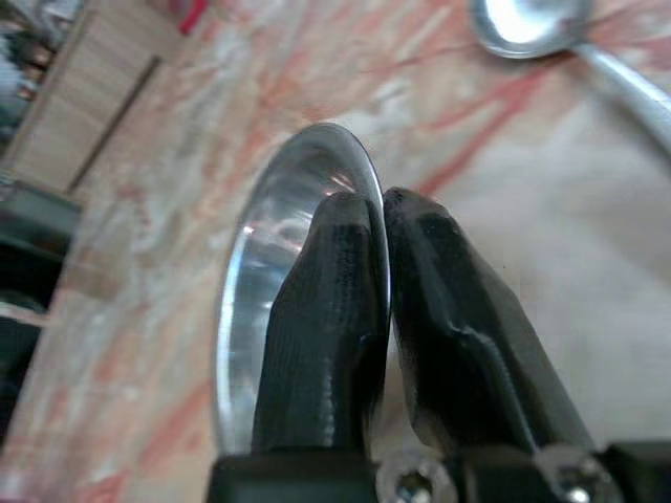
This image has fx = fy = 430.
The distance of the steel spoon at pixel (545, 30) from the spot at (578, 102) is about 1.3 inches.
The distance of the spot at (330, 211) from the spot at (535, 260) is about 2.9 inches.
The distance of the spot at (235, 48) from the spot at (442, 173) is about 17.2 inches.
